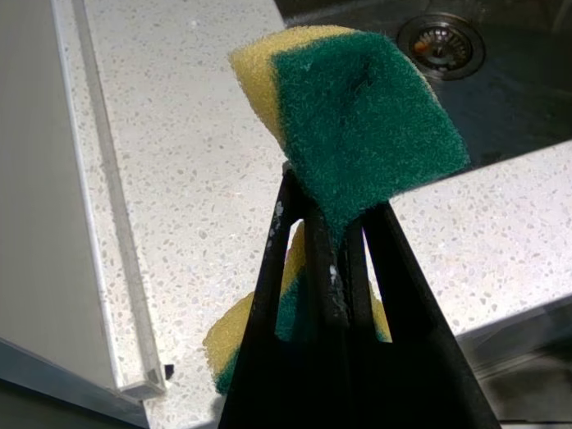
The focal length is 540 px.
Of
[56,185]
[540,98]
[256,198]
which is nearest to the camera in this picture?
[56,185]

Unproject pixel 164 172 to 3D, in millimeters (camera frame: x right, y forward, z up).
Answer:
(-89, 389, 31)

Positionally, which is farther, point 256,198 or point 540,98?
point 540,98

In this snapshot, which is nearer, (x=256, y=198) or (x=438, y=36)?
(x=256, y=198)

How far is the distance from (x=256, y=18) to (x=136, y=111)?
135 mm

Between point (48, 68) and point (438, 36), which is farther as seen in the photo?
point (438, 36)

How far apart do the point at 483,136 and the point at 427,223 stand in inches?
13.41

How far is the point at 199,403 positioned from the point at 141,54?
0.910ft

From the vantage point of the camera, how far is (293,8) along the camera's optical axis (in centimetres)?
70.6

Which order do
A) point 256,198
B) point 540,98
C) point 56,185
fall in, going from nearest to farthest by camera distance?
point 56,185
point 256,198
point 540,98

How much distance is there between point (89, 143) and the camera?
348 mm

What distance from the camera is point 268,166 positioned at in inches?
15.52

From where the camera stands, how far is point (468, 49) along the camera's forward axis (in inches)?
28.24

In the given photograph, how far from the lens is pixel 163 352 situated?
330mm

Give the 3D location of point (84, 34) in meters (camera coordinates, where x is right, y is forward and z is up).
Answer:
(-0.157, 0.411, 0.141)

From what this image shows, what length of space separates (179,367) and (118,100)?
0.696ft

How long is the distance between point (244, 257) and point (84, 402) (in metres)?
0.142

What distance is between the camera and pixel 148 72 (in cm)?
42.4

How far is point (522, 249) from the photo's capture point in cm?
35.2

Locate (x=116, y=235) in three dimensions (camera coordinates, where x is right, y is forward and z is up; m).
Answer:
(-0.104, 0.327, -0.013)

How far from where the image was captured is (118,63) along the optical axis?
1.398 ft

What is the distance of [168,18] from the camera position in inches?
17.69

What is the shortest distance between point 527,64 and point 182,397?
632 millimetres
